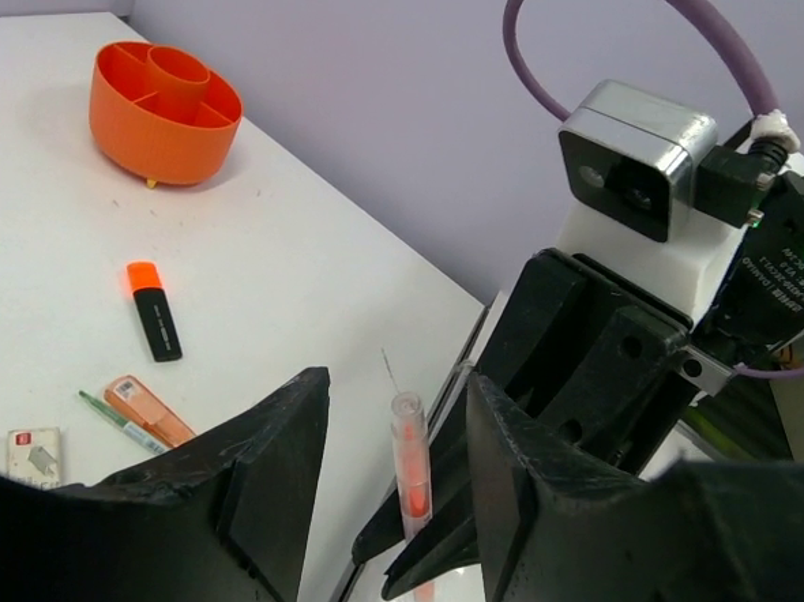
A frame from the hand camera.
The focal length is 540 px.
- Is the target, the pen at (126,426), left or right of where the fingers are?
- Easy: left.
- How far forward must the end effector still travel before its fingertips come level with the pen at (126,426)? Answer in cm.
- Roughly 11.5 cm ahead of the tips.
